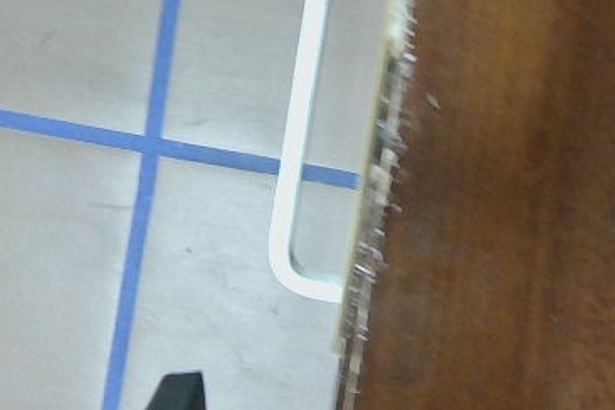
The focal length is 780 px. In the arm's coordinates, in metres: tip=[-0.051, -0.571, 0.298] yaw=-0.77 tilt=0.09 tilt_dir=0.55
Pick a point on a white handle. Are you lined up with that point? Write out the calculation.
White handle: at (301, 120)
Going straight down, the gripper lands at: (412, 274)
Offset right in the picture ≈ -0.052 m
Offset up in the picture ≈ 0.041 m
Picture right, in the arm's axes = (cos(yaw), sin(yaw)) = (cos(-0.77), sin(-0.77)) = (0.718, -0.696)
Picture up, in the arm's axes = (-sin(yaw), cos(yaw)) = (0.696, 0.718)
Move = offset right * picture right + offset up * picture up = -0.052 * (0.718, -0.696) + 0.041 * (0.696, 0.718) = (-0.009, 0.066) m
New position = tip + move = (-0.051, -0.571) + (-0.009, 0.066) = (-0.060, -0.505) m
Length of the move = sqrt((-0.009)^2 + 0.066^2) = 0.067 m
Lined up (within 0.02 m)? 0.067 >= 0.02, so no
